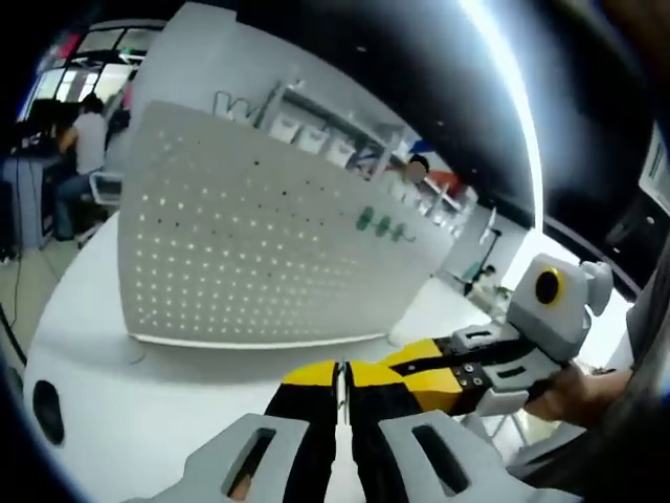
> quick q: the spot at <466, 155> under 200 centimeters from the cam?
no
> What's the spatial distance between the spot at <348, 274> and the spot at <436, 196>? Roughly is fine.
about 364 centimeters
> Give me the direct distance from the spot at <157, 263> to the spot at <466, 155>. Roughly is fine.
about 422 centimeters
